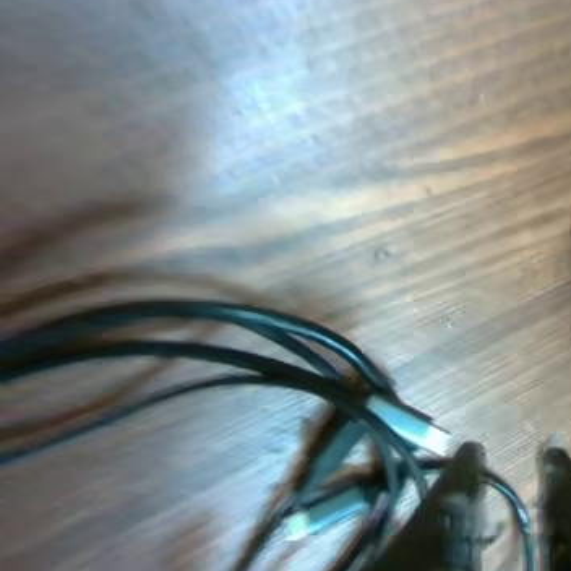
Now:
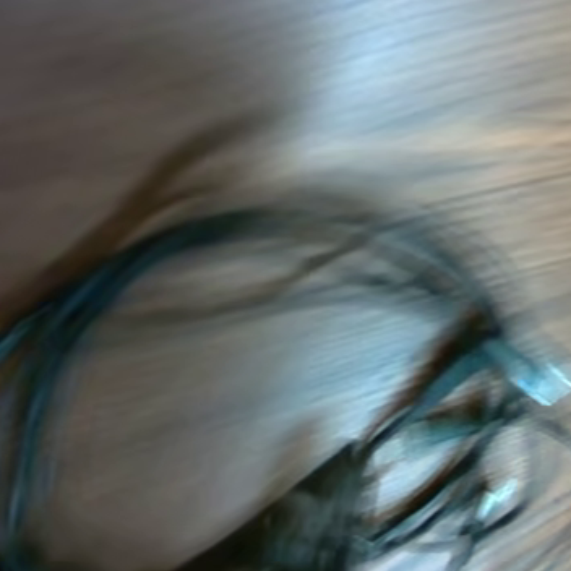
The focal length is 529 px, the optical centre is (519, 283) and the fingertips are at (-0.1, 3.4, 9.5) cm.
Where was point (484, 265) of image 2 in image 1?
[365, 318]
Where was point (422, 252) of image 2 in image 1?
[287, 324]
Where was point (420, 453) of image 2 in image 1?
[329, 523]
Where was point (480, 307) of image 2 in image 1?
[361, 365]
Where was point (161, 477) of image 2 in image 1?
out of view
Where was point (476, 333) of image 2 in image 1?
[359, 393]
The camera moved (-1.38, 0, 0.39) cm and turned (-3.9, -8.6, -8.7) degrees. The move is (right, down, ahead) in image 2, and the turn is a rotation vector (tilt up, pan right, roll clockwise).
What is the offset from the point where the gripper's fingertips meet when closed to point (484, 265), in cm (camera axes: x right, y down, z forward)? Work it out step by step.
In image 1: (365, 318)
Lens distortion: small
Corrected for the turn = (365, 318) rotated by (3.9, 8.6, 8.7) degrees = (447, 264)
Shift in x = 447 − 484 = -37 px
Pixels from centre = 447 − 519 = -72 px
Depth = (focal length × move right − pixels from centre × move ahead) / shift = (529 × (-1.38) − (-72) × 0.39) / (-37) = (-730.02 − (-28.08)) / (-37) = -701.94 / (-37) = 19.0 cm
Right of the camera = (x − centre x) × depth / focal length = (484 − 519) × 19.0 / 529 = -1.3 cm
Down from the camera = (y − centre y) × depth / focal length = (265 − 283) × 19.0 / 529 = -0.6 cm
From the fingertips = (right, down, depth) − fingertips = (-1.3, -0.6, 19.0) − (-0.1, 3.4, 9.5) = (-1.2, -4.0, 9.5) cm
Would closing now pinch that exact spot? no
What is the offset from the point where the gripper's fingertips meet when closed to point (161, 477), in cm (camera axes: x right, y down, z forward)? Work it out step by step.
In image 1: out of view, so can't triangulate
Depth by eye ≈ 17.1 cm
Right of the camera ≈ -11.7 cm
Down from the camera ≈ 6.4 cm
From the fingertips = (right, down, depth) − fingertips = (-11.7, 6.4, 17.1) − (-0.1, 3.4, 9.5) = (-11.6, 3.0, 7.6) cm
Would closing now pinch that exact spot? no
